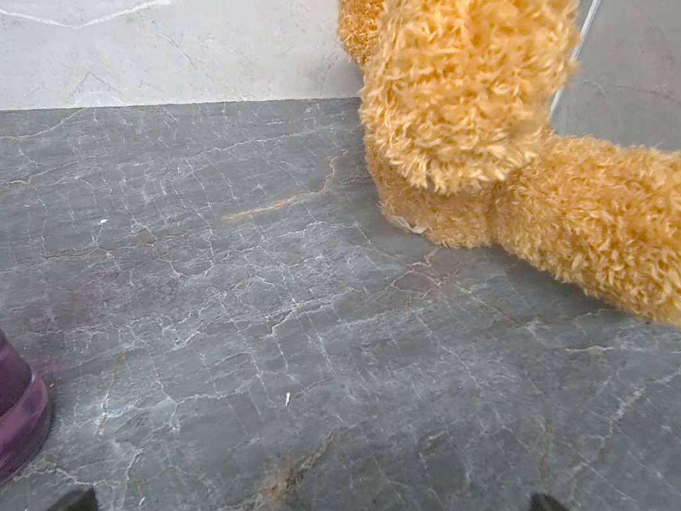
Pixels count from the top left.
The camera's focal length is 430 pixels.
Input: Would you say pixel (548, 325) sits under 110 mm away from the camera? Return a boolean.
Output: False
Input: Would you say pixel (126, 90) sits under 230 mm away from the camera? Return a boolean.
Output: False
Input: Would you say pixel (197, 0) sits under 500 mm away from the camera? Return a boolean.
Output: True
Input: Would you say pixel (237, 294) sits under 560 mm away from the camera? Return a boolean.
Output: True
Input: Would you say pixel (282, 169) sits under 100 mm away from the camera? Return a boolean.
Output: False
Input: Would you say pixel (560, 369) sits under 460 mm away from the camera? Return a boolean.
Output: True
